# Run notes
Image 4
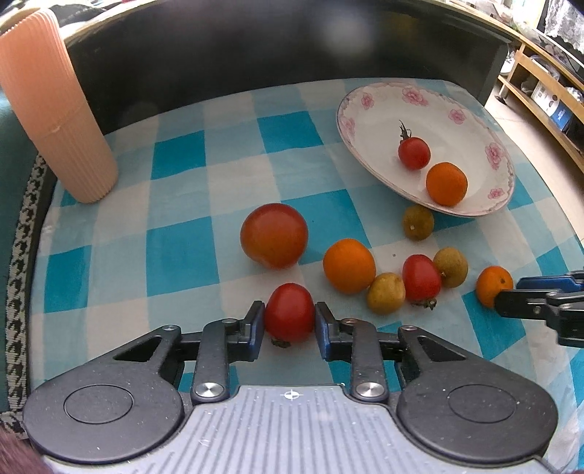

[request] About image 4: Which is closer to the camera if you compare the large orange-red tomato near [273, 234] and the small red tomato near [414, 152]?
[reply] The large orange-red tomato.
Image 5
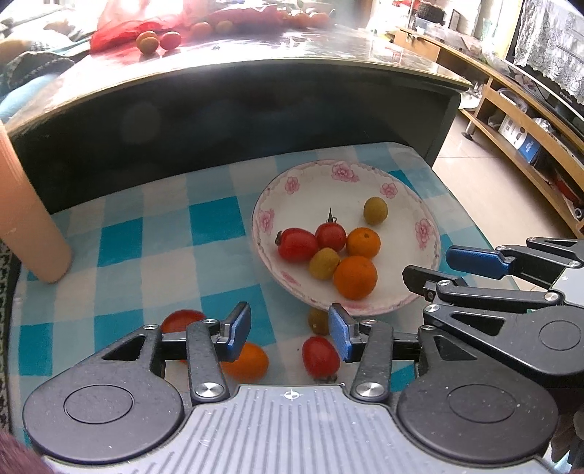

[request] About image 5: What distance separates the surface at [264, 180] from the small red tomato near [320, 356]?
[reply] 21.3 centimetres.
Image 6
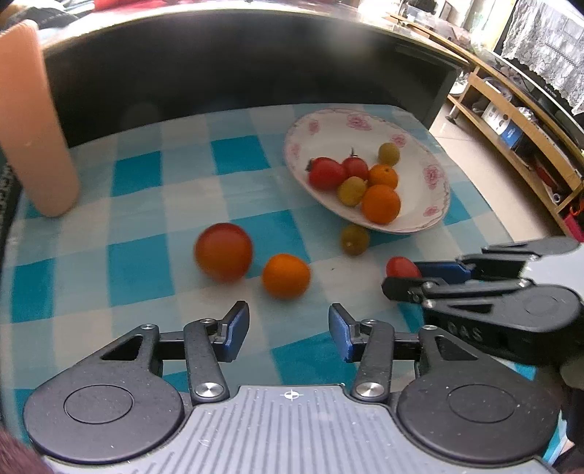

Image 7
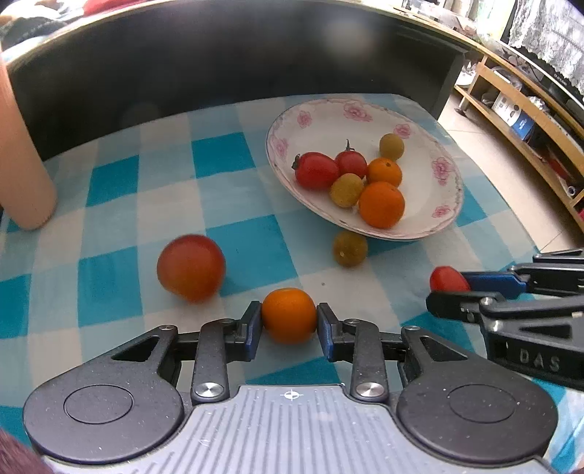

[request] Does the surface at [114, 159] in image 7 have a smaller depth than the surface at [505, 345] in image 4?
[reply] No.
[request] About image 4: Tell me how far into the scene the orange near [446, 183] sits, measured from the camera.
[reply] 18.8 centimetres.
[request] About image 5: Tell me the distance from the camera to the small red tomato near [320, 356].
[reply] 19.1 centimetres.
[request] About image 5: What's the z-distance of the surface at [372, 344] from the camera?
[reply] 8.7 centimetres.
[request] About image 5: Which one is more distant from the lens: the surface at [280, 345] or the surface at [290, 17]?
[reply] The surface at [290, 17].
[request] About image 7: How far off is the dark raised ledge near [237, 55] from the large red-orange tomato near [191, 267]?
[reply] 22.9 centimetres.
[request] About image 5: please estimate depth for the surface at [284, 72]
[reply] 24.1 centimetres.
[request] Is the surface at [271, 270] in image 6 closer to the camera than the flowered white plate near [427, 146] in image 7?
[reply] Yes.
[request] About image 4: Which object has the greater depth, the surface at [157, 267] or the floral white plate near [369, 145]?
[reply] The floral white plate near [369, 145].
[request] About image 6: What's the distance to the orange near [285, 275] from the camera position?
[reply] 18.7 centimetres.
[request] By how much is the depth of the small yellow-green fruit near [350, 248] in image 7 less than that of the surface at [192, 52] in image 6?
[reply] 3.3 centimetres.
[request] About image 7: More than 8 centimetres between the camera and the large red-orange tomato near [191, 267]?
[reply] Yes.
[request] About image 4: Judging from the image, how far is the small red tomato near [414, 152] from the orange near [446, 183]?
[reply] 4.2 centimetres.
